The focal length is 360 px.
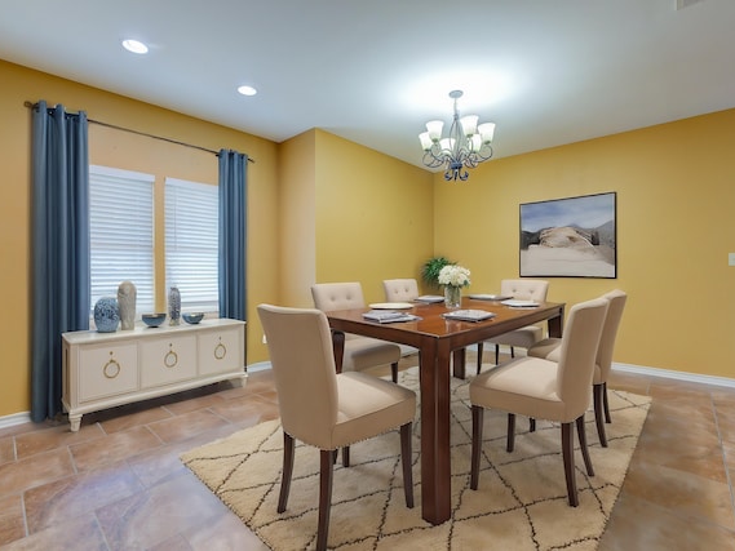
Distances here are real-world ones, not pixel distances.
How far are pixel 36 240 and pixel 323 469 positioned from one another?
2727mm

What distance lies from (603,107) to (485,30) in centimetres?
174

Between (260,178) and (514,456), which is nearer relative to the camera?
(514,456)

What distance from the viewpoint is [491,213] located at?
478 cm

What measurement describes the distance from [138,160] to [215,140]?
2.47 feet

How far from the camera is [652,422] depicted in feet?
8.12

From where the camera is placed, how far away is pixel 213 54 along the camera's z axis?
2.47m

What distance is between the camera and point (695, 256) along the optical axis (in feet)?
11.1

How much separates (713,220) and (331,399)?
4020 millimetres

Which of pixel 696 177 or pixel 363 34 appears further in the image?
pixel 696 177

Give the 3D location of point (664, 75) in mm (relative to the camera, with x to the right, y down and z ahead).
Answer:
(2223, -1495, 2622)

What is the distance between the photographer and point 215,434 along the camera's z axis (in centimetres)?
244

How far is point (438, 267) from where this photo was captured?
500 centimetres

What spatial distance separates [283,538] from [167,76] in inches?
123

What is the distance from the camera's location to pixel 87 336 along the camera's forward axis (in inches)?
105

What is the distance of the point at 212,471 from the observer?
6.42 ft

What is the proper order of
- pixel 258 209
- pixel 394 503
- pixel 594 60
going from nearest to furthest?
pixel 394 503, pixel 594 60, pixel 258 209

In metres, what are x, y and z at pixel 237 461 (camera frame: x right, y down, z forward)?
(-0.74, 1.06, 2.06)

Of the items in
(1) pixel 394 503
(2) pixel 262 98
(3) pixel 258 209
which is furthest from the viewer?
(3) pixel 258 209

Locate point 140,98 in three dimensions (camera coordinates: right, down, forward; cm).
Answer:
(-195, -152, 315)

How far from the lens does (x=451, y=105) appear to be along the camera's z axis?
3152 mm

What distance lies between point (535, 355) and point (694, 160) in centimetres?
275

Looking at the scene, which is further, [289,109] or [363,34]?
[289,109]
